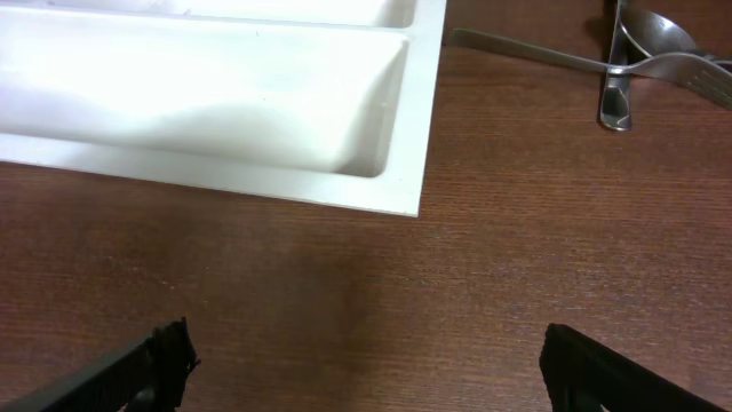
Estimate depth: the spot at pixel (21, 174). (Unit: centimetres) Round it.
24 centimetres
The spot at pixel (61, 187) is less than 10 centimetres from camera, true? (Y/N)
N
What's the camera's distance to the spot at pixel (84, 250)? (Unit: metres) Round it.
0.21 metres
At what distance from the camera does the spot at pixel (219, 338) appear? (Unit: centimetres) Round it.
19 centimetres
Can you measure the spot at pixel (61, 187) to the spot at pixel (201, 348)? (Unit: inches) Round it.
6 inches
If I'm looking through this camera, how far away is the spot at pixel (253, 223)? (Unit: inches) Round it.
8 inches
